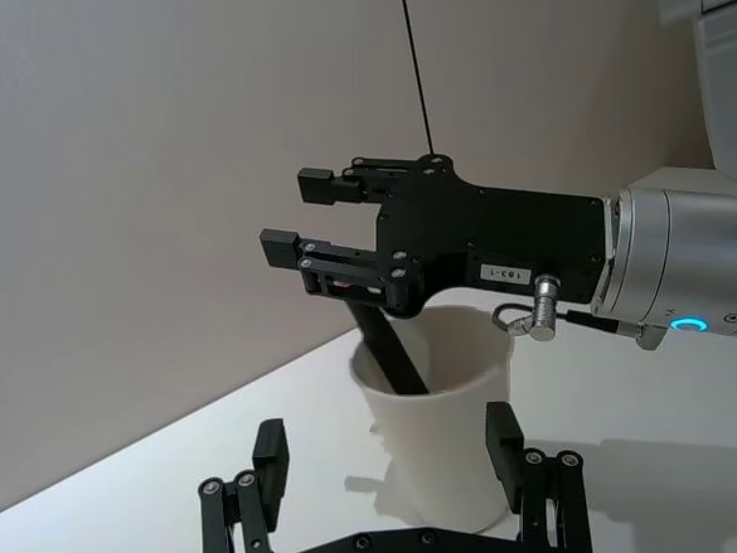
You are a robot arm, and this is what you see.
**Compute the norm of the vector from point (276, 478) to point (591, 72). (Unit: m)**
Around 0.643 meters, point to point.

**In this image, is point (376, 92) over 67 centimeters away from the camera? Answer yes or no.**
No

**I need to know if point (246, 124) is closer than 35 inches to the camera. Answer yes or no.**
Yes

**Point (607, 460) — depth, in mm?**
315 millimeters or so.

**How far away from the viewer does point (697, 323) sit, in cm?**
Approximately 19.2 centimeters.

